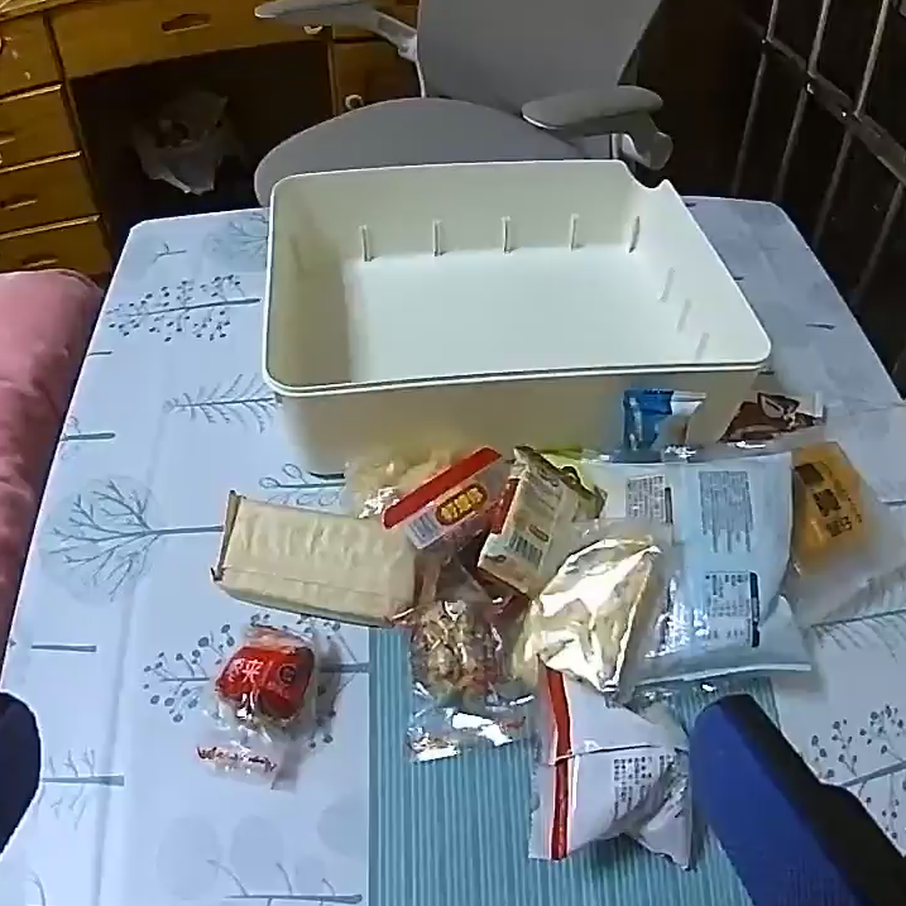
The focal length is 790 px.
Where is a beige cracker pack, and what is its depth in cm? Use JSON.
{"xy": [312, 561], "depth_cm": 44.0}
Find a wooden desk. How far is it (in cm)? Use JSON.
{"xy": [135, 5], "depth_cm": 113.6}
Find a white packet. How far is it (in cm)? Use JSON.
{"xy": [616, 782], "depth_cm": 30.9}
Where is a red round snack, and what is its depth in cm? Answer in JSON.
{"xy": [264, 677], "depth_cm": 38.8}
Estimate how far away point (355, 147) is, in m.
1.135
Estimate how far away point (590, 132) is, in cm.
79.3
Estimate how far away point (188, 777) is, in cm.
39.0
